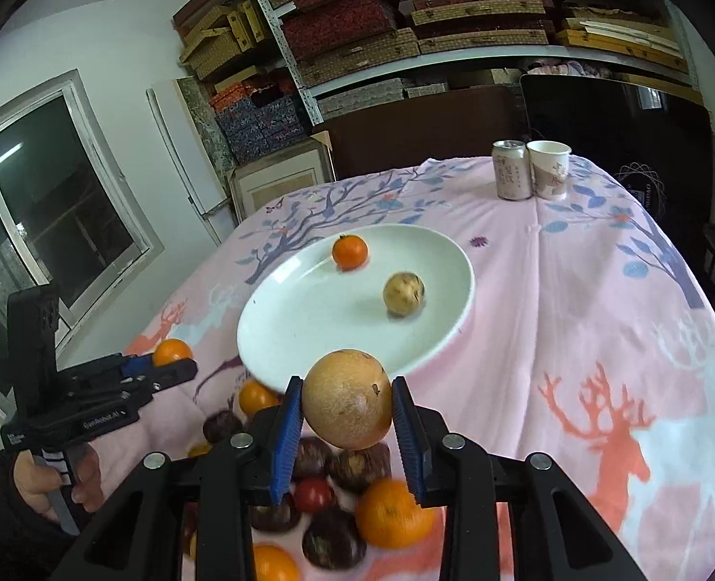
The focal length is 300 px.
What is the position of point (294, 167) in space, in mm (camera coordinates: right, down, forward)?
(-299, -595, 1326)

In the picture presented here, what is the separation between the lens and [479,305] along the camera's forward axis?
10.90 inches

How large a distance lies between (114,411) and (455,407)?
0.23 meters

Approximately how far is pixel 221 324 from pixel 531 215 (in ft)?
1.54

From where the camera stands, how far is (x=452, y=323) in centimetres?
23.1

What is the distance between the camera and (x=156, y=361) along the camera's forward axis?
7.91 inches

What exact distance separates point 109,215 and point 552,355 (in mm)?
1642

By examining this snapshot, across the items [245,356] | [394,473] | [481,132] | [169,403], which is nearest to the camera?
[394,473]

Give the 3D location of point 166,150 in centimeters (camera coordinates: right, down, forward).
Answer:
(-97.6, -74.7, 118.8)

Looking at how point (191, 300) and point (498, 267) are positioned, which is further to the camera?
point (191, 300)

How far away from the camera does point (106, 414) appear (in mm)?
117

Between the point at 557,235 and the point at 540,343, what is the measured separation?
180 millimetres

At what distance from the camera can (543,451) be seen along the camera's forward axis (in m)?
0.15

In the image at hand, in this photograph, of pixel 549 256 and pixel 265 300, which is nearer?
pixel 549 256

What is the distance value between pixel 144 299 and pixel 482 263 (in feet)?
4.62

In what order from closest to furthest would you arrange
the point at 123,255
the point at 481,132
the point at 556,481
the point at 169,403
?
the point at 556,481
the point at 169,403
the point at 481,132
the point at 123,255

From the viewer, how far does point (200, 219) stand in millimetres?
1431

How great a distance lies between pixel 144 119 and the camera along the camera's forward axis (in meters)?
1.04

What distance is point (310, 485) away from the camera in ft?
0.54

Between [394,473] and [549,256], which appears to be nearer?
[394,473]

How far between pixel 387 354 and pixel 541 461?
0.20 metres

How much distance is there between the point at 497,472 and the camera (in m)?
0.06

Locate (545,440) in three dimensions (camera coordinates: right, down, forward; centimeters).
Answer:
(13.0, 9.9, 15.4)
